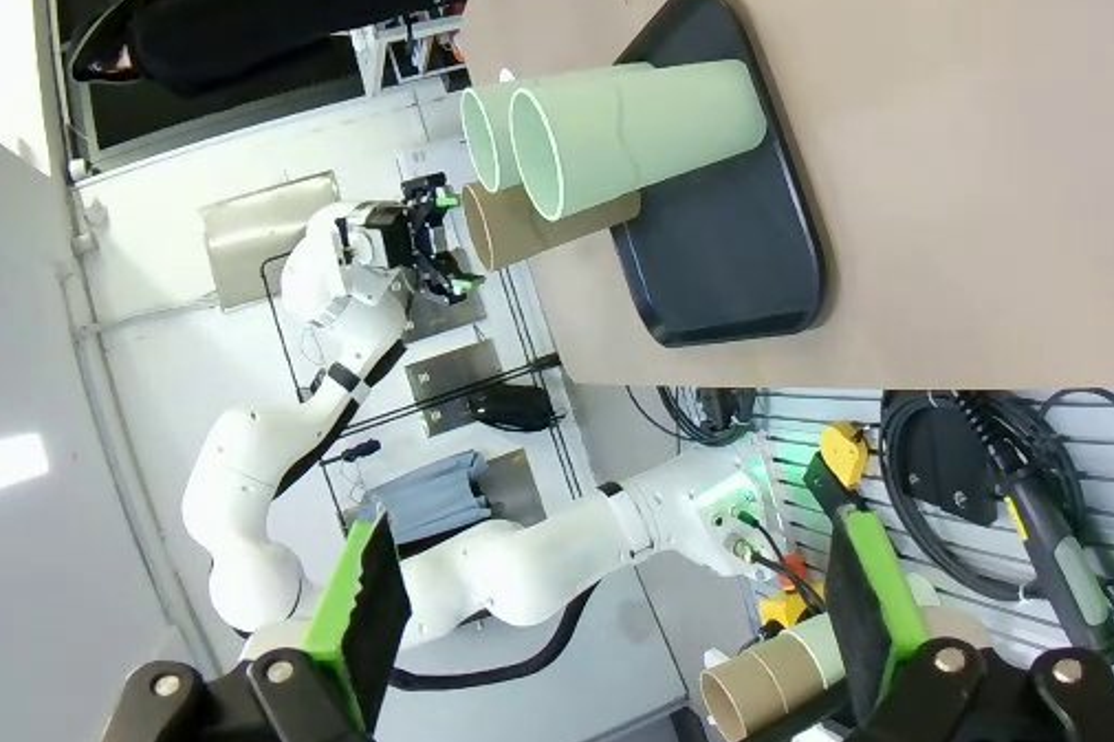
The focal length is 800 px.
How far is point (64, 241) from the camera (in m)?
3.473
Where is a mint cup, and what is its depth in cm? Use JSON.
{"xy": [591, 137], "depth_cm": 47.0}
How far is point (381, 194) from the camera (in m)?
4.177
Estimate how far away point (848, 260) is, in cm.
49.7
